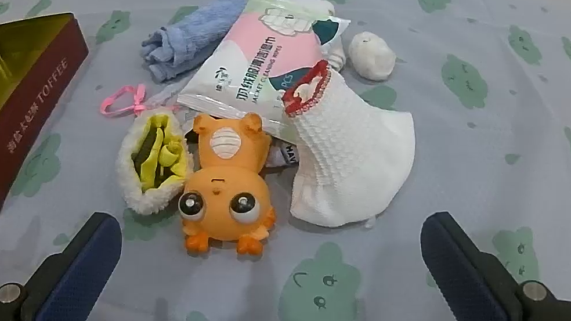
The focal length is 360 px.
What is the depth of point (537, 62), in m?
0.312
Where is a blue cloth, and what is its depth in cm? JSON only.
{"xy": [181, 46], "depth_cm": 29.8}
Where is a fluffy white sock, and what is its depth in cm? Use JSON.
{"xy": [355, 148], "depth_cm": 19.5}
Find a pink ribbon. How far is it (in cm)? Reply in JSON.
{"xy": [104, 108], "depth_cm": 30.1}
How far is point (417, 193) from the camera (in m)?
0.224
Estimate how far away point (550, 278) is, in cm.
16.3
